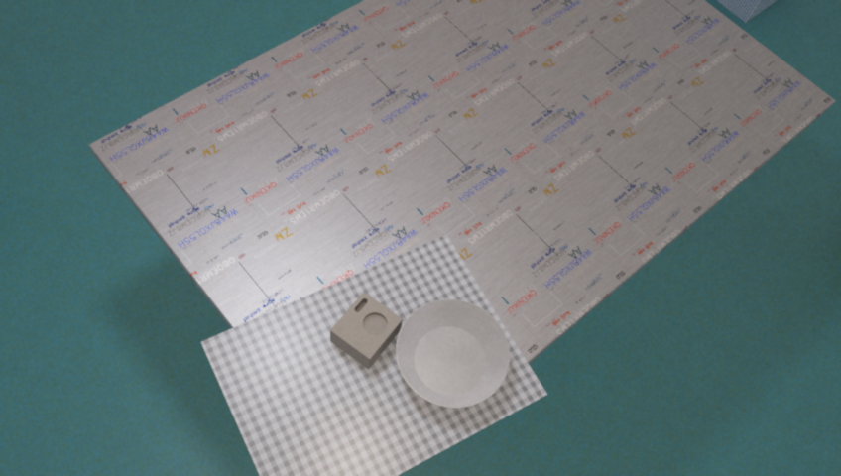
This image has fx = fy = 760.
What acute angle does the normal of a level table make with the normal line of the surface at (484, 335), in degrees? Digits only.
50
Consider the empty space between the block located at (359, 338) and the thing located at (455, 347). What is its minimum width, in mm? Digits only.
5
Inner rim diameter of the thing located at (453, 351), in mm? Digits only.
171
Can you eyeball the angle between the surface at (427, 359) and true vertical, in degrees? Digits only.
90
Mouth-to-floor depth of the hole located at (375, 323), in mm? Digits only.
9
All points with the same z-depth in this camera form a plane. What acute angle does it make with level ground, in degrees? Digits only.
30
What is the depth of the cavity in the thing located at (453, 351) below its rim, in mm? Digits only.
37
